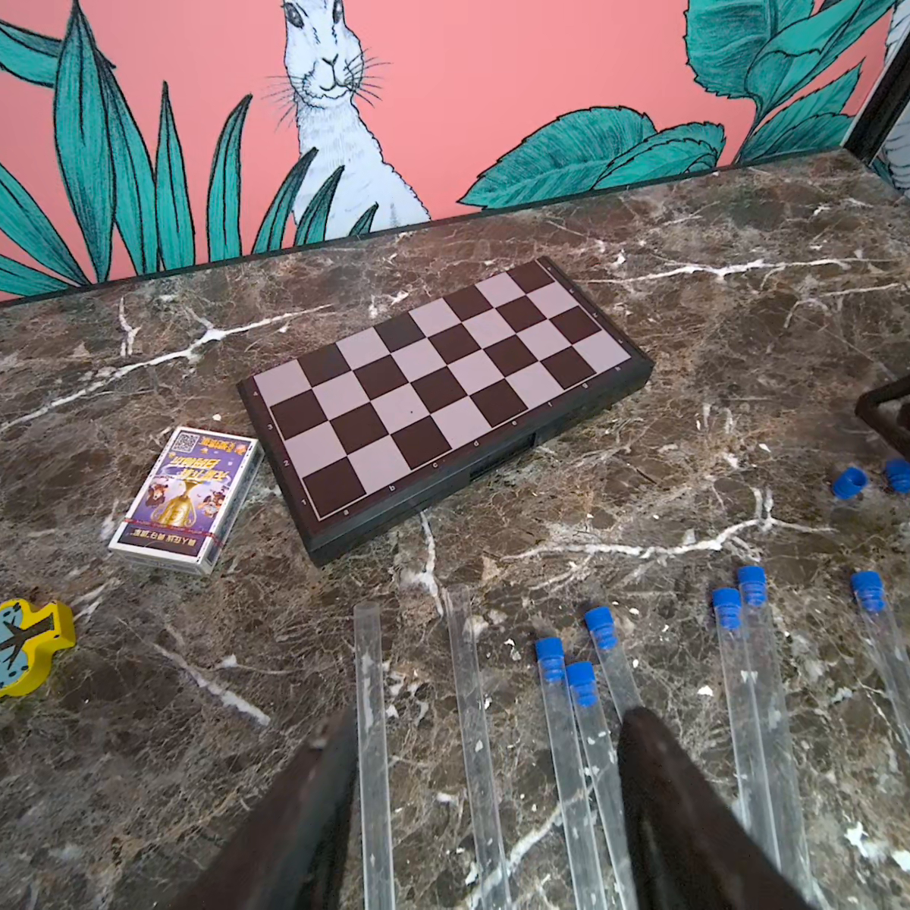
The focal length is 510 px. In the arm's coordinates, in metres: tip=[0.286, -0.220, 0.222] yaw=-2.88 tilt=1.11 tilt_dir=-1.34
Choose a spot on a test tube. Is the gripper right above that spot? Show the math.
Test tube: at (889, 652)
Where the gripper would land: (460, 805)
Gap right in the image: about 0.256 m
Gap up in the image: about 0.070 m
Image right, in the arm's axes = (cos(yaw), sin(yaw)) = (cos(-2.88), sin(-2.88)) = (-0.966, -0.259)
Image up, in the arm's axes = (-sin(yaw), cos(yaw)) = (0.259, -0.966)
Move = gap right * image right + gap up * image up = 0.256 * (-0.966, -0.259) + 0.070 * (0.259, -0.966) = (-0.229, -0.134) m
Goal = tip + move = (0.286, -0.220) + (-0.229, -0.134) = (0.057, -0.354) m
Length of the move = sqrt((-0.229)^2 + (-0.134)^2) = 0.265 m
Lined up (within 0.02 m)? 0.265 >= 0.02, so no
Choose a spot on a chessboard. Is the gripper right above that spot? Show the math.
Chessboard: at (403, 409)
Where the gripper would land: (460, 805)
Gap right in the image: about -0.045 m
Gap up in the image: about 0.218 m
Image right, in the arm's axes = (cos(yaw), sin(yaw)) = (cos(-2.88), sin(-2.88)) = (-0.966, -0.259)
Image up, in the arm's axes = (-sin(yaw), cos(yaw)) = (0.259, -0.966)
Move = gap right * image right + gap up * image up = -0.045 * (-0.966, -0.259) + 0.218 * (0.259, -0.966) = (0.100, -0.199) m
Goal = tip + move = (0.286, -0.220) + (0.100, -0.199) = (0.386, -0.419) m
Length of the move = sqrt(0.100^2 + (-0.199)^2) = 0.223 m
Lined up (within 0.02 m)? 0.223 >= 0.02, so no
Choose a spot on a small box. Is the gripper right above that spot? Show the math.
Small box: at (186, 506)
Where the gripper would land: (460, 805)
Gap right in the image: about -0.179 m
Gap up in the image: about 0.149 m
Image right, in the arm's axes = (cos(yaw), sin(yaw)) = (cos(-2.88), sin(-2.88)) = (-0.966, -0.259)
Image up, in the arm's axes = (-sin(yaw), cos(yaw)) = (0.259, -0.966)
Move = gap right * image right + gap up * image up = -0.179 * (-0.966, -0.259) + 0.149 * (0.259, -0.966) = (0.212, -0.098) m
Goal = tip + move = (0.286, -0.220) + (0.212, -0.098) = (0.498, -0.318) m
Length of the move = sqrt(0.212^2 + (-0.098)^2) = 0.234 m
Lined up (within 0.02 m)? 0.234 >= 0.02, so no
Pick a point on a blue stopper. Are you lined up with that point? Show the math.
Blue stopper: at (848, 484)
Where the gripper would land: (460, 805)
Gap right in the image: about 0.267 m
Gap up in the image: about 0.172 m
Image right, in the arm's axes = (cos(yaw), sin(yaw)) = (cos(-2.88), sin(-2.88)) = (-0.966, -0.259)
Image up, in the arm's axes = (-sin(yaw), cos(yaw)) = (0.259, -0.966)
Move = gap right * image right + gap up * image up = 0.267 * (-0.966, -0.259) + 0.172 * (0.259, -0.966) = (-0.213, -0.235) m
Goal = tip + move = (0.286, -0.220) + (-0.213, -0.235) = (0.073, -0.455) m
Length of the move = sqrt((-0.213)^2 + (-0.235)^2) = 0.317 m
Lined up (within 0.02 m)? 0.317 >= 0.02, so no
